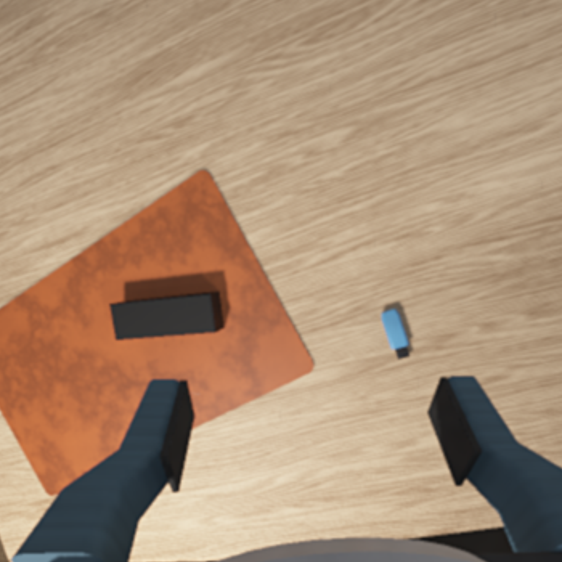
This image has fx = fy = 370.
remaining stroke from the gripper tips to the plug at pixel (395, 333) (metres):
0.19
the plug at pixel (395, 333) sideways correction (metres; count right as positive):
0.10
the block at pixel (167, 317) left-right relation to gripper:
left
required lateral move for the surface at (227, 455):
left
fingertips to the surface at (415, 477) (metres):
0.33
